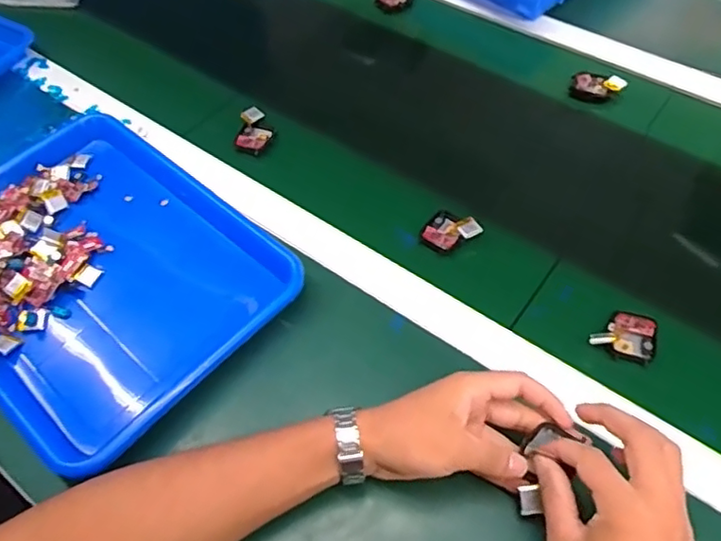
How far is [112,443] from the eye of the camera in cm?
42.7

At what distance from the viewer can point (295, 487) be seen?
398 millimetres

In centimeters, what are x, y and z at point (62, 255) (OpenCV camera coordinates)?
(-27.1, -1.3, 53.3)

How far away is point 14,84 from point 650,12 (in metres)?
0.811

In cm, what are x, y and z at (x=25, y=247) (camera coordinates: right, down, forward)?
(-31.0, -2.1, 54.2)

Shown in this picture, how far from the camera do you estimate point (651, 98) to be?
67.4 cm

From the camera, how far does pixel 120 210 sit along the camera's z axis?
1.915 feet

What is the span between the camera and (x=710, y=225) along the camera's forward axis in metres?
1.012

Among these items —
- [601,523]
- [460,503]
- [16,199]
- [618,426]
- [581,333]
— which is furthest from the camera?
[16,199]

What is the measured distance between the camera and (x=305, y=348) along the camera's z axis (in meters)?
0.526

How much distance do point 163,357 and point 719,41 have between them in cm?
78.1

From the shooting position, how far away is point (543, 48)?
75.9cm

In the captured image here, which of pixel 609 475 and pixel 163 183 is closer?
pixel 609 475

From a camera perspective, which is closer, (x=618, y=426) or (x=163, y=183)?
(x=618, y=426)

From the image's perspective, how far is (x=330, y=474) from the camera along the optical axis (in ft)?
1.320

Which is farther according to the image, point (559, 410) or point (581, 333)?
point (581, 333)

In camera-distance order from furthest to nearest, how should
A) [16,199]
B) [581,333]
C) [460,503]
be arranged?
[16,199]
[581,333]
[460,503]

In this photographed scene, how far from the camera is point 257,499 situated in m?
0.391

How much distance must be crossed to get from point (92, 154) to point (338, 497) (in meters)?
0.430

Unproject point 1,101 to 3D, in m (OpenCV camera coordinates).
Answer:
(-0.419, -0.197, 0.681)

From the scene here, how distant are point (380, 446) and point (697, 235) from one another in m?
0.860

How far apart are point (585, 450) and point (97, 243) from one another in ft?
1.468

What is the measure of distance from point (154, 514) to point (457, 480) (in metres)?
0.213
